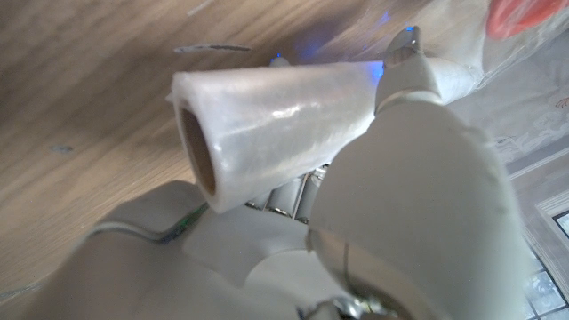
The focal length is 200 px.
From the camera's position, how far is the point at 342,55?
15.2 cm

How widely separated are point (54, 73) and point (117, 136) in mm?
44

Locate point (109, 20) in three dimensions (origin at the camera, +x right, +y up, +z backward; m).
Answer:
(-0.064, 0.049, -0.071)

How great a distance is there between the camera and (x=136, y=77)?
9.3 centimetres

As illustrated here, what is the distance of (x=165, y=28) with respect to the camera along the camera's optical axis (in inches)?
3.21

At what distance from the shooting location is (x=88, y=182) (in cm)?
13.9

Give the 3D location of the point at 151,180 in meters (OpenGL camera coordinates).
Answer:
(-0.120, -0.011, -0.174)

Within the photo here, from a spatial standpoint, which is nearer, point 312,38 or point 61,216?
point 312,38

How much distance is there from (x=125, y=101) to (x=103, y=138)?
0.099 feet

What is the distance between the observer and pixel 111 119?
0.345 ft

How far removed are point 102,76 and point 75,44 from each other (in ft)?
0.048

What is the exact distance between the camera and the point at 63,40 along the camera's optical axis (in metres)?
0.070

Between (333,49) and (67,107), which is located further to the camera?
(333,49)

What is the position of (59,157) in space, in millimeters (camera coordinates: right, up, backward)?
(-127, 5, -110)

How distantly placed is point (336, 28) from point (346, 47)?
0.023 metres

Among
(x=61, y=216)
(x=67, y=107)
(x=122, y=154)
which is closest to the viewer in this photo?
(x=67, y=107)

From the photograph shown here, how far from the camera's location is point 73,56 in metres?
0.075

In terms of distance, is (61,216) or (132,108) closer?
(132,108)

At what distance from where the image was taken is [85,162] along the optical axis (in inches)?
4.78

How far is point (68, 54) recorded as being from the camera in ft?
0.243

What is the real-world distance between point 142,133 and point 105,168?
0.040 meters

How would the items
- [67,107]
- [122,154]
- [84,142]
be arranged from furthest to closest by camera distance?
[122,154] > [84,142] > [67,107]

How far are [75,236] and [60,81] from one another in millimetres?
191
